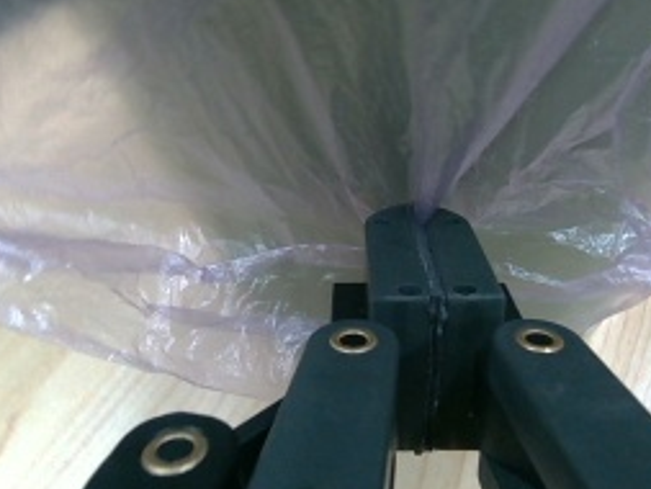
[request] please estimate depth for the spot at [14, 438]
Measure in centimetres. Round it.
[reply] 19 centimetres
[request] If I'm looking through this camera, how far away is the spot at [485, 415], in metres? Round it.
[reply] 0.08 metres
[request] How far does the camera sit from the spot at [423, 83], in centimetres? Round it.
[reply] 12 centimetres
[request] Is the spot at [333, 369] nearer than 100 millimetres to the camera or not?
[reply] yes
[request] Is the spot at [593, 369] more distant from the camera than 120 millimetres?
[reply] no
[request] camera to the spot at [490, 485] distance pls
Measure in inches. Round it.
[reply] 3 inches
